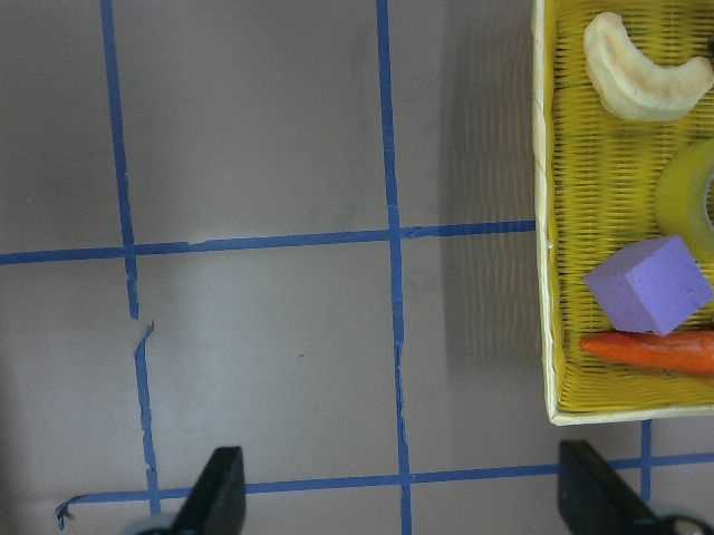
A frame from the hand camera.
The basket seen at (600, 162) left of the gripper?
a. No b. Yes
a
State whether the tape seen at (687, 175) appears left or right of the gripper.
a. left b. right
b
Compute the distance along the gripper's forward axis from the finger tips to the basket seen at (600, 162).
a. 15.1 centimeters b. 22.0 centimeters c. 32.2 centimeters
c
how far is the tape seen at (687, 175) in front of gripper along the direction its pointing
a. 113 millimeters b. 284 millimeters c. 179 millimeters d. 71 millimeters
b
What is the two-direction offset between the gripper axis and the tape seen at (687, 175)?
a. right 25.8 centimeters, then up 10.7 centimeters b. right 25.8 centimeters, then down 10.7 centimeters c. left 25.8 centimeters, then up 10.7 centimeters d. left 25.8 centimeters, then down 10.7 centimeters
a
